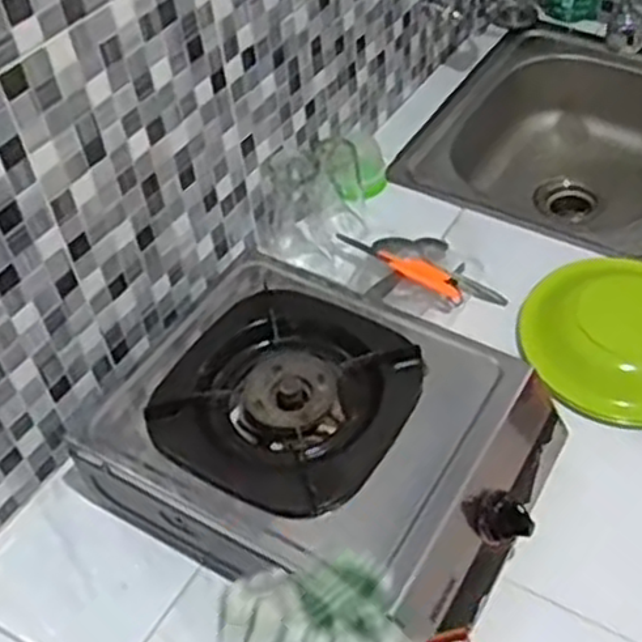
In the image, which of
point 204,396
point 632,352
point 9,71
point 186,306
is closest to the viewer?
point 9,71

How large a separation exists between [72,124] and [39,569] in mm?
405

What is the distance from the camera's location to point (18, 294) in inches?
30.19

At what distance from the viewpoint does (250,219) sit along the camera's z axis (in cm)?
103.2

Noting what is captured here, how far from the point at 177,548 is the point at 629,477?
0.443 m

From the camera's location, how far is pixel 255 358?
2.693 ft

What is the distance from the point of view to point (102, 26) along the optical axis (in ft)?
2.386

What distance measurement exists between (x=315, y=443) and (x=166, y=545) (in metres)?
0.169

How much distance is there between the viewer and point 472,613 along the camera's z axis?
28.51 inches

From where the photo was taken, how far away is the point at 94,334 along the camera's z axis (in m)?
0.872

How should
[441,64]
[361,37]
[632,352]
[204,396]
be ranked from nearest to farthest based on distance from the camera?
[204,396] < [632,352] < [361,37] < [441,64]

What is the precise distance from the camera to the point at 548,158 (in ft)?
4.348

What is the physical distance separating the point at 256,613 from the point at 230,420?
38.1 centimetres

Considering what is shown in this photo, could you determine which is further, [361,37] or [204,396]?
[361,37]

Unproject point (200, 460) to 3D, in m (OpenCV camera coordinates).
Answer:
(-0.100, 0.118, 0.755)

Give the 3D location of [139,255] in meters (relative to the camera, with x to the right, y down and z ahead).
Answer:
(-0.180, -0.067, 0.886)

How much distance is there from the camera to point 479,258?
3.398 ft

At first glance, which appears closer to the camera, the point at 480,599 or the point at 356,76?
the point at 480,599

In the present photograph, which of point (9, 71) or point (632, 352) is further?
point (632, 352)

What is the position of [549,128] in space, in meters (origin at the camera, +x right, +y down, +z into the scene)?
(0.370, -0.311, 1.341)

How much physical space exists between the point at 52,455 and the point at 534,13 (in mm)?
1000

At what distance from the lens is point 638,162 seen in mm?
1298

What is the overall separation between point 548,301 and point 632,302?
106 mm
